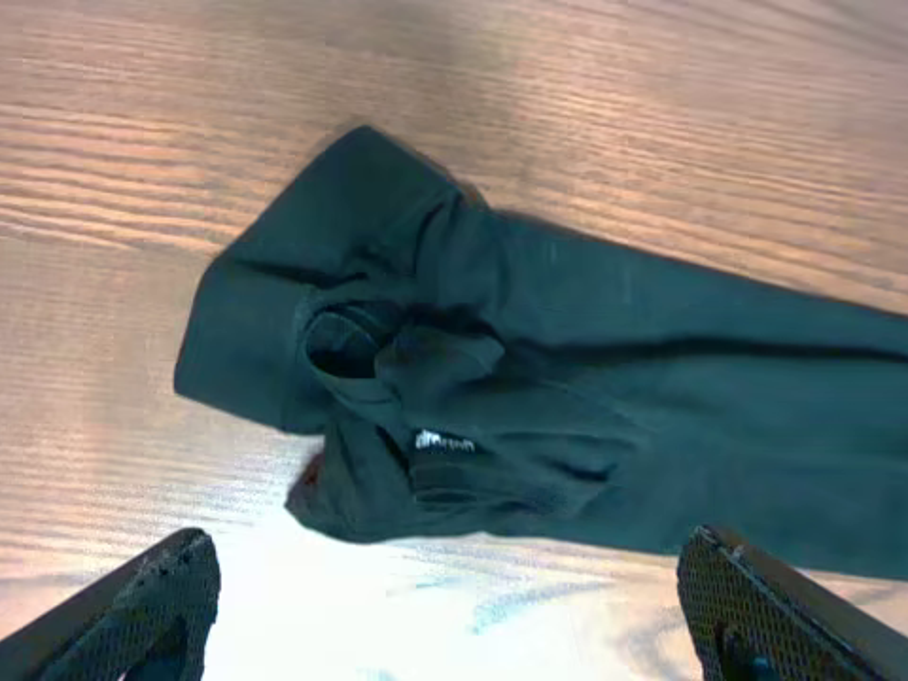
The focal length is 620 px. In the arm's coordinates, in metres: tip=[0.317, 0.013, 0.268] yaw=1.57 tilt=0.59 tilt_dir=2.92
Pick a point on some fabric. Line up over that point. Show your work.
Fabric: at (562, 386)
Where the gripper would land: (380, 453)
Error right in the picture ~ 0.110 m
Error up in the picture ~ 0.039 m
Picture right, in the arm's axes = (cos(yaw), sin(yaw)) = (cos(1.57), sin(1.57)) = (0.001, 1.000)
Picture up, in the arm's axes = (-sin(yaw), cos(yaw)) = (-1.000, 0.001)
Move = error right * picture right + error up * picture up = 0.110 * (0.001, 1.000) + 0.039 * (-1.000, 0.001) = (-0.039, 0.110) m
Goal = tip + move = (0.317, 0.013) + (-0.039, 0.110) = (0.278, 0.123) m
Distance to move = sqrt((-0.039)**2 + 0.110**2) = 0.117 m
Lined up already (within 0.02 m)? 0.117 >= 0.02, so no
